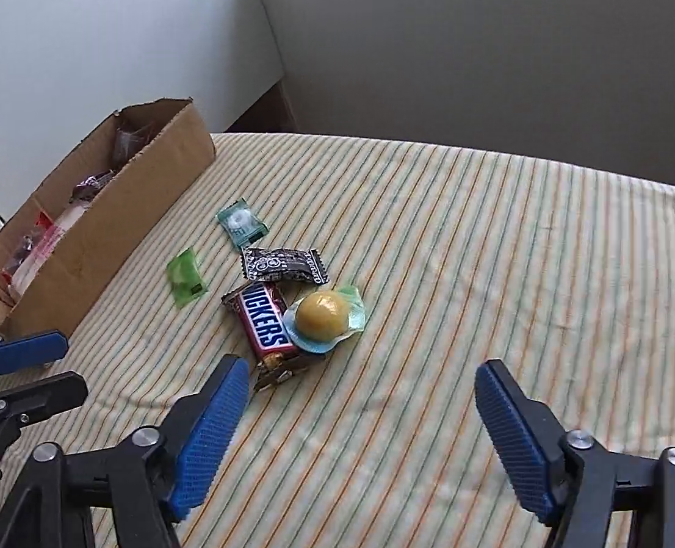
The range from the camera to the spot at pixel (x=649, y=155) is 48.9 cm.
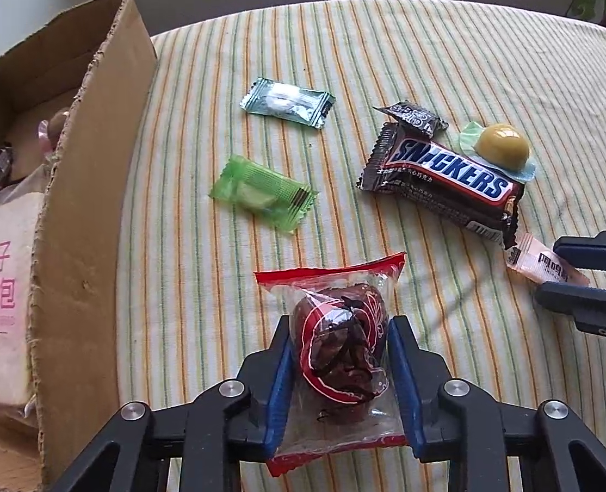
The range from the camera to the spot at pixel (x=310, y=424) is 8.6 cm.
